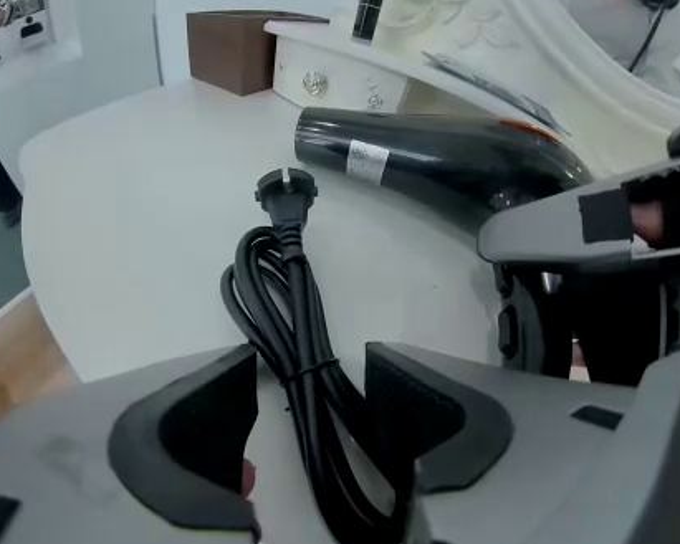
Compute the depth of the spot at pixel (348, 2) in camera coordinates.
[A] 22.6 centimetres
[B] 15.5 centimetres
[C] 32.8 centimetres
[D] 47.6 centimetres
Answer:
A
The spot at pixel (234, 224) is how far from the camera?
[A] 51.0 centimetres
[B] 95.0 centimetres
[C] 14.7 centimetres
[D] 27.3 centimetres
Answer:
C
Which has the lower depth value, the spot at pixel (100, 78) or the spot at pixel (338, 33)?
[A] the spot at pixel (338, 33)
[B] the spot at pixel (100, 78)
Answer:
A
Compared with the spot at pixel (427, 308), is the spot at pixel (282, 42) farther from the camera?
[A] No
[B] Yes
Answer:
B
